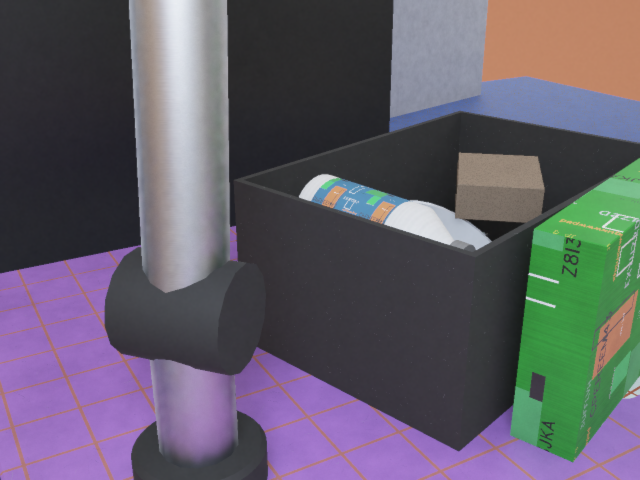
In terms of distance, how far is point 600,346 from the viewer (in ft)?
1.82

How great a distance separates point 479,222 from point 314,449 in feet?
1.54

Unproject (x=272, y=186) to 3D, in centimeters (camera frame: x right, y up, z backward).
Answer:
(-4.6, 5.2, -72.0)

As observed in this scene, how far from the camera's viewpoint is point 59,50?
3.562ft

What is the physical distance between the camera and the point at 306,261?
0.65 m

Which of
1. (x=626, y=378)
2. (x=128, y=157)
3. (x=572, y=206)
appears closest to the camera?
(x=572, y=206)

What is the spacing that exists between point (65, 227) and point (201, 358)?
0.79 meters

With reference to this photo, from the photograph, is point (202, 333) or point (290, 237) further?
point (290, 237)

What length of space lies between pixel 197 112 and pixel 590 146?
1.791 ft

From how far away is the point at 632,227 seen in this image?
544mm

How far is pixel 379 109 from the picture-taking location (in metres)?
1.40

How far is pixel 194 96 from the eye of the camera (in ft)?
1.43

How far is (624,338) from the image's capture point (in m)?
0.61

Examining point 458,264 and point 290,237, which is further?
point 290,237

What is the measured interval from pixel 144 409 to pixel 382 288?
23.5 centimetres

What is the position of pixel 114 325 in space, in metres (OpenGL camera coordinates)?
(-0.134, -0.056, -0.484)

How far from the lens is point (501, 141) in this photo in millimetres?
910

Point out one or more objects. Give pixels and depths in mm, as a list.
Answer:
- box [498, 187]: 748 mm
